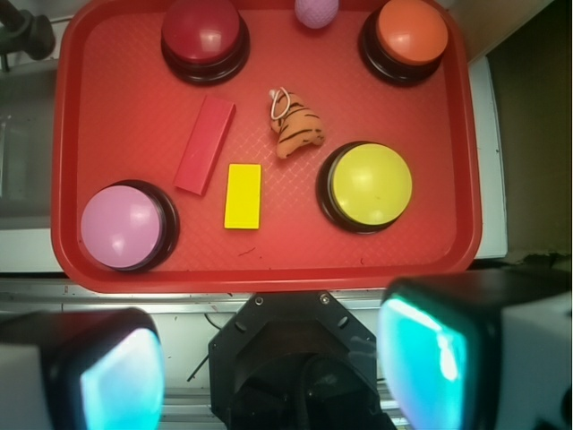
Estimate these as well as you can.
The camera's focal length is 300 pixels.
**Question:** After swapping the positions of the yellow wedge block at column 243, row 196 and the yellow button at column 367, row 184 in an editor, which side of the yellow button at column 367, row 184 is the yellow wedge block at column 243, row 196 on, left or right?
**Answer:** right

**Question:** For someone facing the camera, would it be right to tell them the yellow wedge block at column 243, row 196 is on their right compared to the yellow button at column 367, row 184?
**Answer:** yes

